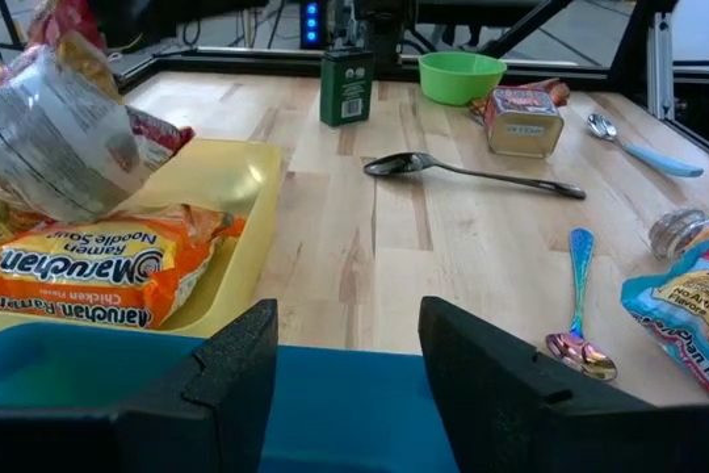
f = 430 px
Query: Hooking the ramen packet near (110, 271) and towing it leftward across the picture would take it which way, away from the centre or toward the centre?
Result: Away from the centre.
Query: If you rotated the image a full 360 degrees, which side of the ramen packet near (110, 271) would the spice jar near (684, 227) be on, right or left?
Result: Right.
Query: To slide the spice jar near (684, 227) to the nearest side edge of the photo, which way should it move, right or left?
Result: Right.
Query: Would the blue-handled spoon near (567, 346) have a bigger row number than the ramen packet near (110, 271) in an image array where row 0 is the top?
Result: Yes.
